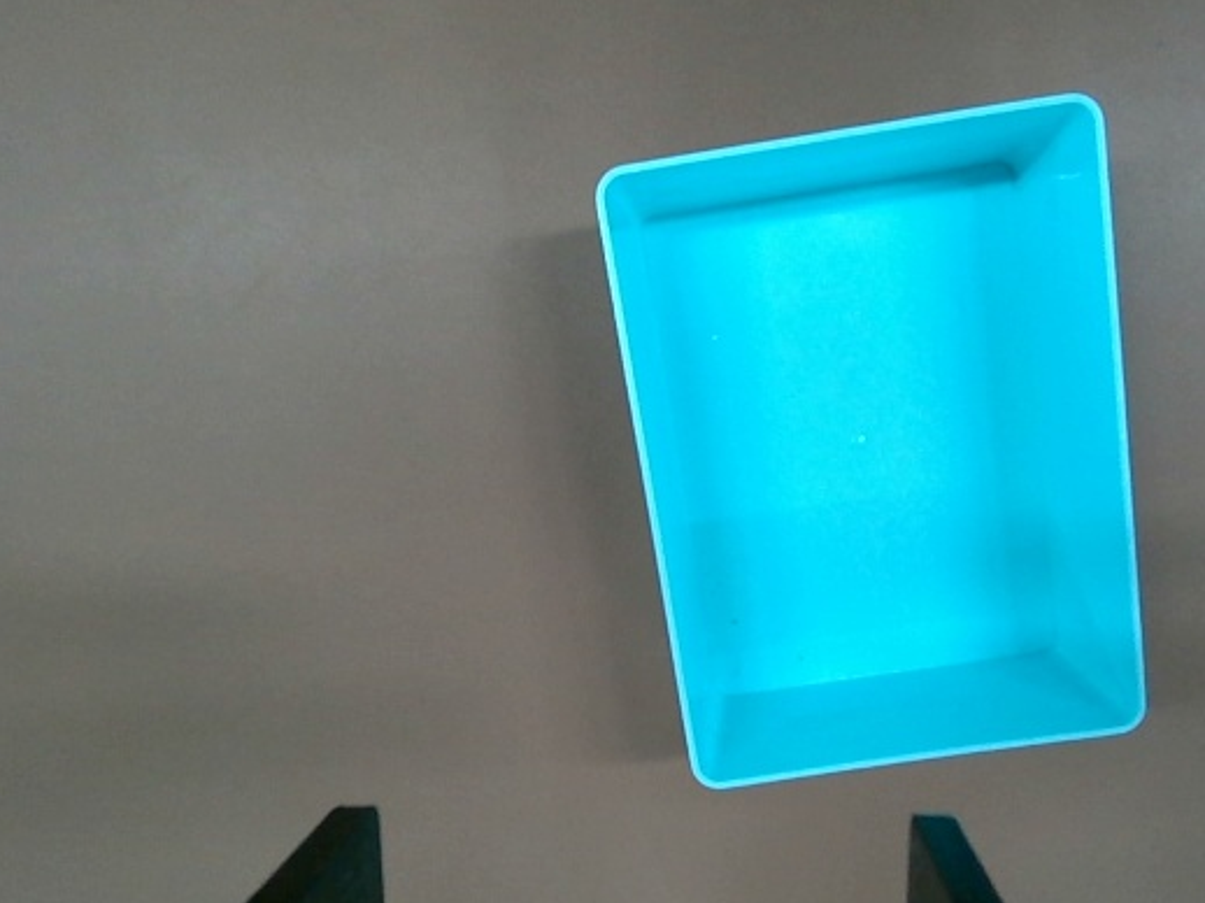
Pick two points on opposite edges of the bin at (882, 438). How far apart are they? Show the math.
True span ≈ 32.3 cm
Opposite edges: (845, 129), (935, 758)
Span in the image = √((935 - 845)² + (758 - 129)²) = 635 px
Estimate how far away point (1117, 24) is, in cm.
50.2
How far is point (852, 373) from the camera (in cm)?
53.8
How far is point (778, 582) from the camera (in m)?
0.561
